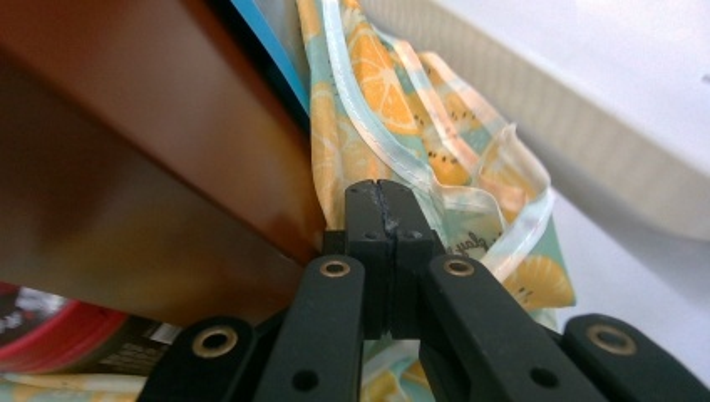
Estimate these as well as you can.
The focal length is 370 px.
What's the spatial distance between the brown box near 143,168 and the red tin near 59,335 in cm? 6.7 cm.
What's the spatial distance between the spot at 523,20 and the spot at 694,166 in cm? 13.4 cm.
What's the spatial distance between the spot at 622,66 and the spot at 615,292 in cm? 11.0 cm.
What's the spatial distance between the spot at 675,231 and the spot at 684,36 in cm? 10.6 cm.
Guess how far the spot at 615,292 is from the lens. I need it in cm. 12.5 cm.
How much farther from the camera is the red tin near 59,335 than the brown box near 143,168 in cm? 3.6 cm.
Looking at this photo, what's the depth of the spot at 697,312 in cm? 11.6 cm.
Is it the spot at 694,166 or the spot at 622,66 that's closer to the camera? The spot at 694,166.
